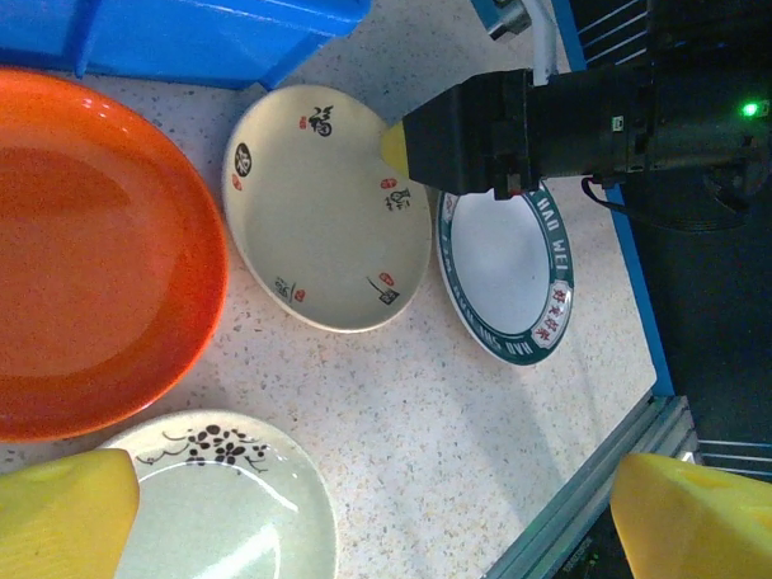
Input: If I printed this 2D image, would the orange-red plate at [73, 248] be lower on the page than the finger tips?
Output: No.
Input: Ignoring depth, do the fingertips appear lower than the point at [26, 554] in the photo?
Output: No.
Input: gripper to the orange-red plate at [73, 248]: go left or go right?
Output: I'd say left.
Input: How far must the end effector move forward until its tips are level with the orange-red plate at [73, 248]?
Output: The orange-red plate at [73, 248]: 0.134 m.
